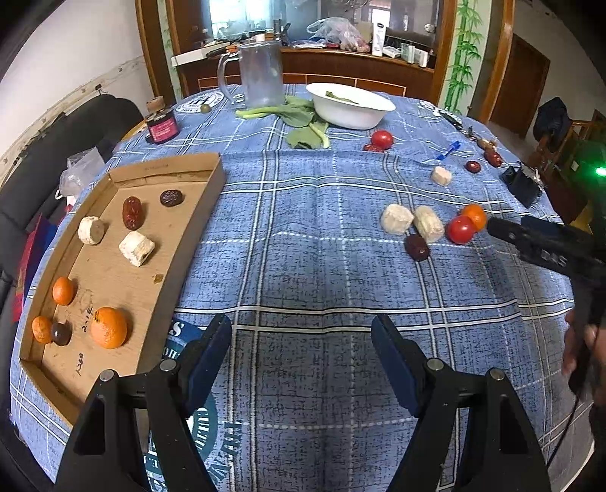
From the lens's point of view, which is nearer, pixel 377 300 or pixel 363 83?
pixel 377 300

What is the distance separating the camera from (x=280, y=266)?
19.2 centimetres

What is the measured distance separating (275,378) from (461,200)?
298 millimetres

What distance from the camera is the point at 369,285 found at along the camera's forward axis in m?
0.183

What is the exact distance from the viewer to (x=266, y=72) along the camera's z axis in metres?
0.316

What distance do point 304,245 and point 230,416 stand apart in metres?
0.151

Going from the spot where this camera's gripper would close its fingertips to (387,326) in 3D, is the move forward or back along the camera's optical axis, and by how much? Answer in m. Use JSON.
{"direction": "back", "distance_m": 0.037}

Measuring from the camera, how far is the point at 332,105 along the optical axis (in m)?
0.292

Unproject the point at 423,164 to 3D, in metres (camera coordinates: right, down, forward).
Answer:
(0.169, -0.126, 0.276)

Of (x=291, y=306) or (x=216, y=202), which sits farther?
(x=216, y=202)

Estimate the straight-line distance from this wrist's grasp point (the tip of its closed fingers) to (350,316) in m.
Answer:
0.053

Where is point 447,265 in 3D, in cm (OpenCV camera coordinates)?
(14.1, 1.0, 19.4)

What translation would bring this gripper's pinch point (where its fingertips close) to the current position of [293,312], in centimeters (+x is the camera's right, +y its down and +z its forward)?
(-0.6, 0.8, 4.0)

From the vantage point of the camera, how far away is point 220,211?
233 millimetres

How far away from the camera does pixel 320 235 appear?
0.694 ft

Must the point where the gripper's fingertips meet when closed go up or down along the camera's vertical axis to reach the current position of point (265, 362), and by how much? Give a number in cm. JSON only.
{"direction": "down", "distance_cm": 4.0}

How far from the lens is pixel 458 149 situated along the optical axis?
331mm

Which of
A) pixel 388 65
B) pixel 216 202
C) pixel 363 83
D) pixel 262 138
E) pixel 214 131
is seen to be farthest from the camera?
pixel 363 83

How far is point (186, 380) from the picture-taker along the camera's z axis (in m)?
0.064

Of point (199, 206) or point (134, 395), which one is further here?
point (199, 206)

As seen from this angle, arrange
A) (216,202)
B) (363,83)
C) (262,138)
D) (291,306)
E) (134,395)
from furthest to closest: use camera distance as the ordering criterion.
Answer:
(363,83) > (262,138) > (216,202) > (291,306) > (134,395)

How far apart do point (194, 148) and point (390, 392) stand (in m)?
0.397

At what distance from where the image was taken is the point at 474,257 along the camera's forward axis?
0.199 m

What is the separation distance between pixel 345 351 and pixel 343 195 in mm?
159

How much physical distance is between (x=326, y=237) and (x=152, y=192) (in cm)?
23.5

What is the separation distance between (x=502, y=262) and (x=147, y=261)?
38.1 centimetres

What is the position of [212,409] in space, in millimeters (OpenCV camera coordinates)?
(-62, 107, 126)
